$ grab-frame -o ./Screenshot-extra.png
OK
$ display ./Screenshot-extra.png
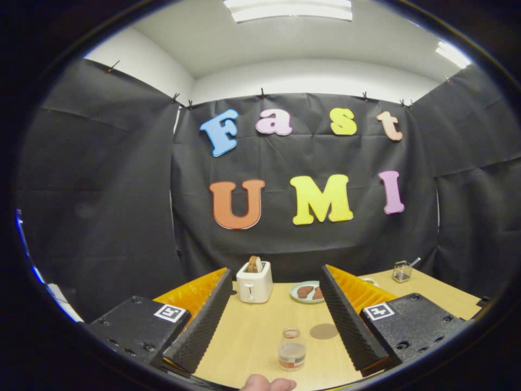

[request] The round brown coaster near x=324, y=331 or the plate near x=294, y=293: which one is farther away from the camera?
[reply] plate
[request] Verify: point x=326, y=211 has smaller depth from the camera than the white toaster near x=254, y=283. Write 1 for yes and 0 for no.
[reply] 0
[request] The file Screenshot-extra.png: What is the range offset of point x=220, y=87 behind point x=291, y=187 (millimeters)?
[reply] 428
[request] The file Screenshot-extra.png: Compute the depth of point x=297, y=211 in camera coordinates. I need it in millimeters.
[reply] 955
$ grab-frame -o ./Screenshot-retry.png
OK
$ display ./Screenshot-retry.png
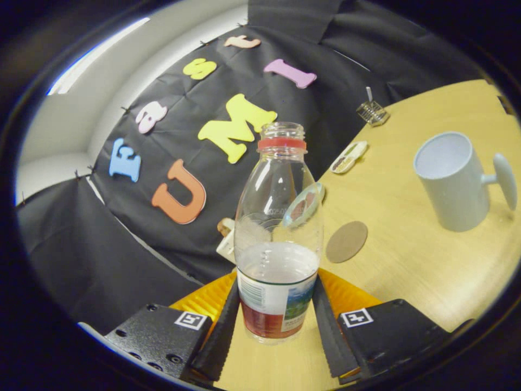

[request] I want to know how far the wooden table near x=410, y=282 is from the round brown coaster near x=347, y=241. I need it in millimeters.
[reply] 187
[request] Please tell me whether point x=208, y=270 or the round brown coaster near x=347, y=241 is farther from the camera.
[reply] point x=208, y=270
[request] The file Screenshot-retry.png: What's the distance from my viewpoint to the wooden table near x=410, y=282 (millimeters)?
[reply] 137
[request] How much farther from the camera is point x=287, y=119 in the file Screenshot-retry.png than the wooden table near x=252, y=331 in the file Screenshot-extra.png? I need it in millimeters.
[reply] 373
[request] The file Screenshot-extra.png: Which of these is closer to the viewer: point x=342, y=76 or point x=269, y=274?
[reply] point x=269, y=274
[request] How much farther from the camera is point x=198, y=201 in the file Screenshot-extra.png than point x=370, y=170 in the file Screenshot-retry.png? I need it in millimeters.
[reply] 545
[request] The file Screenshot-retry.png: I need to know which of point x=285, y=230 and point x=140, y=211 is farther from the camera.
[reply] point x=140, y=211
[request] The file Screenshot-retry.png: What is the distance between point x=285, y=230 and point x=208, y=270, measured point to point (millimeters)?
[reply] 961
